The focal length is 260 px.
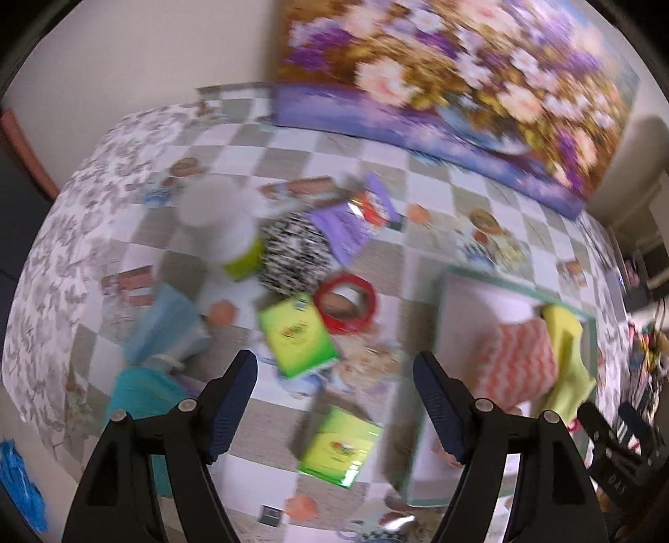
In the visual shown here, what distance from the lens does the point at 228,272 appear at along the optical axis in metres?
0.21

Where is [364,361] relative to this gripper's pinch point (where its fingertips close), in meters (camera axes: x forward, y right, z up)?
(0.095, 0.028, -0.032)

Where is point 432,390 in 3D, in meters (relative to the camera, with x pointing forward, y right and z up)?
(0.092, 0.040, -0.042)

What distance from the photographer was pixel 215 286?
240 millimetres

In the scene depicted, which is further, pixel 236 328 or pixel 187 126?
pixel 187 126

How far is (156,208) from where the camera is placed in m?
0.27

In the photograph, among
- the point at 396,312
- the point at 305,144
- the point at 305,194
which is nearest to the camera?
the point at 396,312

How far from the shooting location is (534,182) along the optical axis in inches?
12.15

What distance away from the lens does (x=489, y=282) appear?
24.2 cm

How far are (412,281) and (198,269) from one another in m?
0.23

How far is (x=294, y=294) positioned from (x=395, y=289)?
3.93 inches

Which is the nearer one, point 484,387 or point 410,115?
point 484,387

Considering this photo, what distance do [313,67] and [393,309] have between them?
0.33m

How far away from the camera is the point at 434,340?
0.21m

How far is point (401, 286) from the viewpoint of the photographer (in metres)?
0.25

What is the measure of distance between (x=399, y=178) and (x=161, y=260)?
0.31m

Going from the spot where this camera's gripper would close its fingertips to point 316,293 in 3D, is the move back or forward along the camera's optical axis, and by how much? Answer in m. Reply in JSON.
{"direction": "forward", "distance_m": 0.099}

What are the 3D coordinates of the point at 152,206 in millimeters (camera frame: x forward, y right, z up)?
(270, -242, 108)

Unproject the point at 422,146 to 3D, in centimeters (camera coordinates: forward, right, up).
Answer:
(32.4, 13.3, 20.9)

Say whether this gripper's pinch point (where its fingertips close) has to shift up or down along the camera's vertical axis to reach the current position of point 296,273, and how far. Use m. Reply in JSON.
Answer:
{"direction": "up", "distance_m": 0.047}

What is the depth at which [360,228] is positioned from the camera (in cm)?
24.4

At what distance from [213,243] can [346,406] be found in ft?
0.57

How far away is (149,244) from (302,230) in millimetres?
196

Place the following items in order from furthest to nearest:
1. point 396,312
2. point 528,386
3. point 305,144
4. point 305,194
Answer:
point 305,144, point 305,194, point 396,312, point 528,386

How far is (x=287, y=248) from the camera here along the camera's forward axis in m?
0.23

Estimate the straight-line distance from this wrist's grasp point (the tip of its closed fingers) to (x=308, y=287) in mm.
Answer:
107
